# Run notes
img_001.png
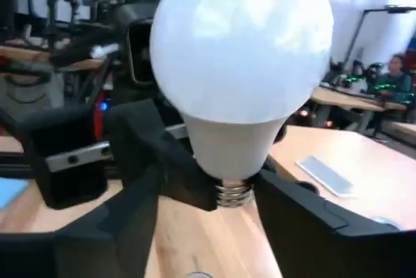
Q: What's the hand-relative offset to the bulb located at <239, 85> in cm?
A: right 0.4, up 4.4 and back 2.4
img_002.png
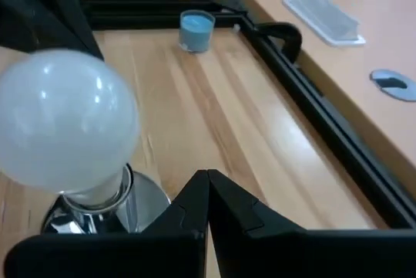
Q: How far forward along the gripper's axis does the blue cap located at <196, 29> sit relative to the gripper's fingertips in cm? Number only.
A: 29.2
